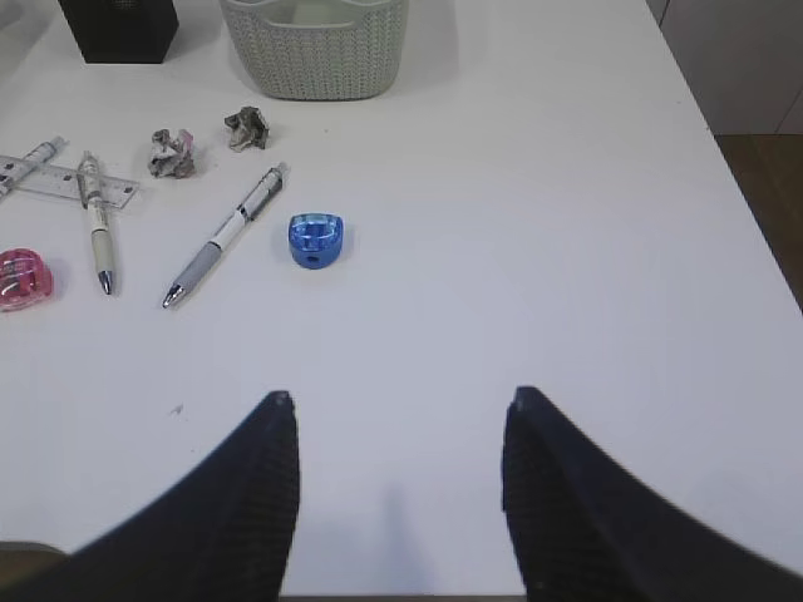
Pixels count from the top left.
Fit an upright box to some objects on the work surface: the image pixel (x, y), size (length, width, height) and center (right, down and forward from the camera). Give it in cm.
- blue plastic container: [315, 238], [3.8, 3.7, 1.7], [-5.8, -4.1, 42.6] cm

